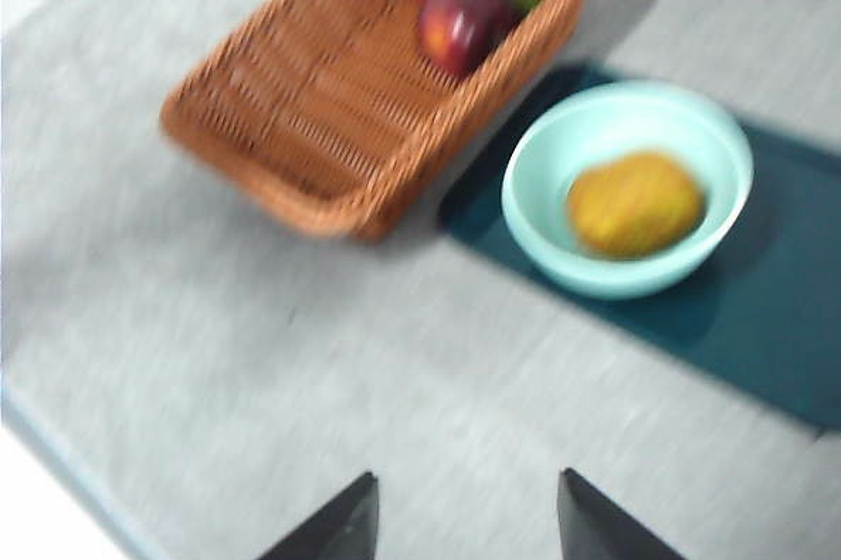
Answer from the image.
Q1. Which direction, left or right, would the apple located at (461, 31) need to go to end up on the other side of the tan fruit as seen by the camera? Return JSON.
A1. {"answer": "right"}

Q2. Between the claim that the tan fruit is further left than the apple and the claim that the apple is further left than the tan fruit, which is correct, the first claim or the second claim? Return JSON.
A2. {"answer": "the second claim"}

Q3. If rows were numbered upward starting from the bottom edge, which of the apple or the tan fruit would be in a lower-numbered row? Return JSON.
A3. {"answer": "the tan fruit"}

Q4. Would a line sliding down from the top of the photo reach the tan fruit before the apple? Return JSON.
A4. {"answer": "no"}

